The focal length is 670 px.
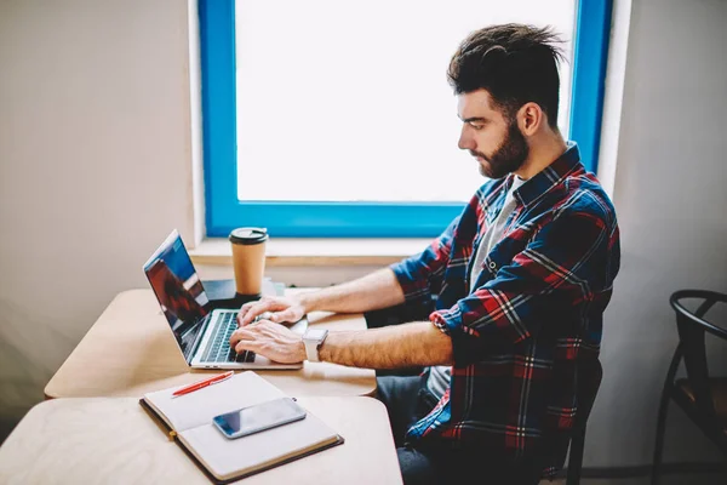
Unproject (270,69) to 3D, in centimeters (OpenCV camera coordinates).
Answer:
(-28, -52, 203)

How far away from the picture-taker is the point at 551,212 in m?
1.30

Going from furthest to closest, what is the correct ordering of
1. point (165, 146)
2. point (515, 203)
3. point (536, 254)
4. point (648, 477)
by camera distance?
point (648, 477) → point (165, 146) → point (515, 203) → point (536, 254)

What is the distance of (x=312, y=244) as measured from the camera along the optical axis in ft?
6.75

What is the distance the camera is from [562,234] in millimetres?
1246

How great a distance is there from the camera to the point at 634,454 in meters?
2.16

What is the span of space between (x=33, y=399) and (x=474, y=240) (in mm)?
1413

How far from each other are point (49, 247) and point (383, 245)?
3.18 ft

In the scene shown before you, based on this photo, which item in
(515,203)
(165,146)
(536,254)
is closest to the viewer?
(536,254)

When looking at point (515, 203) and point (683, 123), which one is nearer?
point (515, 203)

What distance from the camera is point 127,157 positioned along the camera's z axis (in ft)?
6.07

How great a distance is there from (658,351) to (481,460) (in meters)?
1.03

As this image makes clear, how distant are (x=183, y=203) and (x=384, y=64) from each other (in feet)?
2.42

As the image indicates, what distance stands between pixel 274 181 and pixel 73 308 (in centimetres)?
70

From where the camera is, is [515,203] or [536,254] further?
[515,203]

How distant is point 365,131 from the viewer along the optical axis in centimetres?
210

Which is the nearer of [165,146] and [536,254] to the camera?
[536,254]

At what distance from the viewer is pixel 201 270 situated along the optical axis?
6.30 feet

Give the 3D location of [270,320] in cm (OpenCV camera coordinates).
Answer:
(-21, 17, 148)

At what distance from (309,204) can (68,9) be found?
2.80ft

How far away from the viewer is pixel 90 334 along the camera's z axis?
146 centimetres

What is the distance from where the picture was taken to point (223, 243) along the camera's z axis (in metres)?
2.02

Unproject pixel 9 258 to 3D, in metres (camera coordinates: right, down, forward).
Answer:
(-1.01, 0.05, 1.90)
